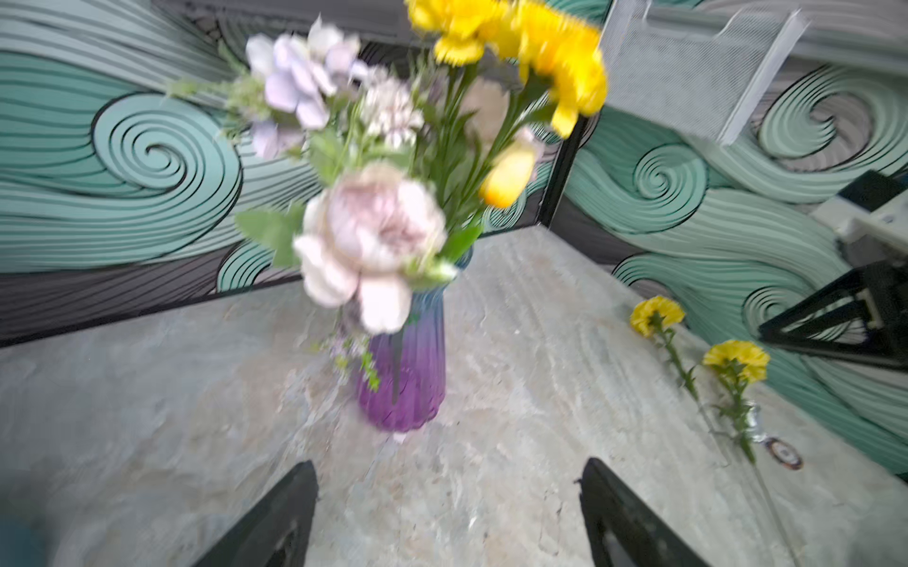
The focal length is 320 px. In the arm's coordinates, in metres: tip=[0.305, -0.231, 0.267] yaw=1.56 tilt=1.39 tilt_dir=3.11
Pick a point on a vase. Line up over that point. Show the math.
Vase: at (408, 353)
Going straight down, the gripper lands: below the image
Error right in the image ≈ -0.020 m
Error up in the image ≈ 0.159 m
Image right, in the arm's axes = (cos(yaw), sin(yaw)) = (cos(1.56), sin(1.56)) = (0.011, 1.000)
Image up, in the arm's axes = (-sin(yaw), cos(yaw)) = (-1.000, 0.011)
Move = error right × image right + error up × image up = -0.020 × (0.011, 1.000) + 0.159 × (-1.000, 0.011) = (-0.159, -0.018) m
Target = tip + move = (0.305, -0.231) + (-0.159, -0.018) = (0.146, -0.249) m
Length of the move = √((-0.159)² + (-0.018)²) = 0.160 m
Lined up before the move (within 0.02 m)? 0.160 ≥ 0.02, so no
